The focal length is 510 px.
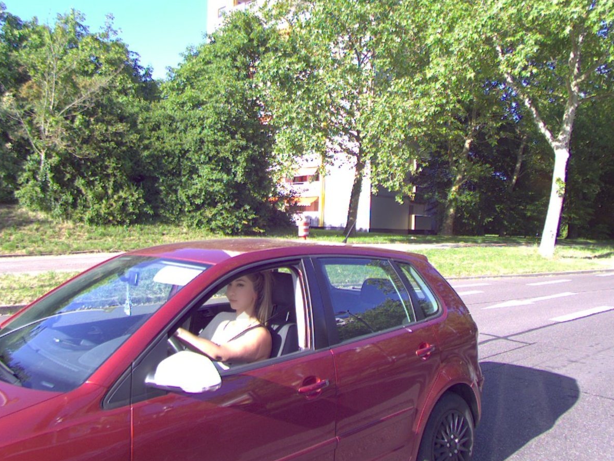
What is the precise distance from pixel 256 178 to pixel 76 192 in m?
7.87

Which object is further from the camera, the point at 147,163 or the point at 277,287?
the point at 147,163

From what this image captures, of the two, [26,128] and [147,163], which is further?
[147,163]

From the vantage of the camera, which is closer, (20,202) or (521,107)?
(20,202)

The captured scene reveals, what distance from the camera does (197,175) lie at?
22.2m

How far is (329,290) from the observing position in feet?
14.0

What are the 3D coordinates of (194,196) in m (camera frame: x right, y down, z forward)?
(-4.87, -1.42, 21.77)

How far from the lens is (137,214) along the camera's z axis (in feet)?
67.3

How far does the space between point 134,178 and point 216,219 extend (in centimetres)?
548

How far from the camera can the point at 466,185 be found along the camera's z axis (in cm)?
4206

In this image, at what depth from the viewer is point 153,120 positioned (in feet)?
73.2

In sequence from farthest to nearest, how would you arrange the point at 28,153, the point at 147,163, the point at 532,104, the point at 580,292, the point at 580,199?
1. the point at 580,199
2. the point at 532,104
3. the point at 147,163
4. the point at 28,153
5. the point at 580,292

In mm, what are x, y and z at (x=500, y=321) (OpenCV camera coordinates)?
(3267, 1498, 9116)

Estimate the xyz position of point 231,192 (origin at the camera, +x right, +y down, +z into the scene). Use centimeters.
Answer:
(-342, -164, 2287)

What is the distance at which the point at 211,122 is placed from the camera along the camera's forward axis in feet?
73.2

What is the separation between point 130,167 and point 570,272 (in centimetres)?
1755

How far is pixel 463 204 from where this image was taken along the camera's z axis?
3955cm

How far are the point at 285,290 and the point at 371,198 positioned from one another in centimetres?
4209

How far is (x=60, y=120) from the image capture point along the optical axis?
58.4 ft

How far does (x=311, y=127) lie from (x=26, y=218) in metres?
11.7

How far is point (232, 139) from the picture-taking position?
22213 millimetres

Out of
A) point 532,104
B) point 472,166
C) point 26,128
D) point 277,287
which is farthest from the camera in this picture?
point 472,166

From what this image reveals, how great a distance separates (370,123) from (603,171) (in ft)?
104
